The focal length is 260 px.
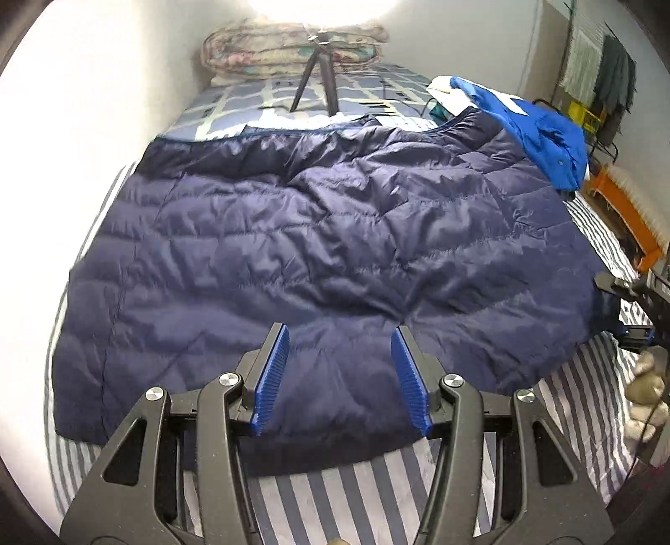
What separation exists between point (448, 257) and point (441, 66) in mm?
1615

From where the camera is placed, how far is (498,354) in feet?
0.50

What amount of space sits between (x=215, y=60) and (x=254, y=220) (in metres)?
0.88

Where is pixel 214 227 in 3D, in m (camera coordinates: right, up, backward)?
(-0.114, 0.039, -0.231)

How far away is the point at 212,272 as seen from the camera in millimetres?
200

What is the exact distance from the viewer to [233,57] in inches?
25.86

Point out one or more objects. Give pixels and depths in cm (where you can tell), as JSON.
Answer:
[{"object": "bright blue garment", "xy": [540, 130]}, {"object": "orange bench", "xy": [628, 210]}, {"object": "large navy quilted jacket", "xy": [314, 235], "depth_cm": 22.5}, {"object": "striped bed cover", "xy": [327, 503]}, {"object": "tripod", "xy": [327, 79], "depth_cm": 38.4}]

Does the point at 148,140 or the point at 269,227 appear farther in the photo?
the point at 148,140

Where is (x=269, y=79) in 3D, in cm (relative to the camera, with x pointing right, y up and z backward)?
(-23.3, 69.0, -75.8)

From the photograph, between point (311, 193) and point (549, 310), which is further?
point (311, 193)

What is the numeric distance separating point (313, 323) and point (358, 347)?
35mm

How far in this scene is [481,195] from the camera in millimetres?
235

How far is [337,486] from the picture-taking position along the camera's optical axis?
116 millimetres

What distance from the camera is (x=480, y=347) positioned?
15.7 centimetres

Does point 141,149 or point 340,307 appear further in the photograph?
point 141,149

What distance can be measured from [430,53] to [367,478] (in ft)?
5.76

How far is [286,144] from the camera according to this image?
0.28 m

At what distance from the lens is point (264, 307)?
0.18 meters
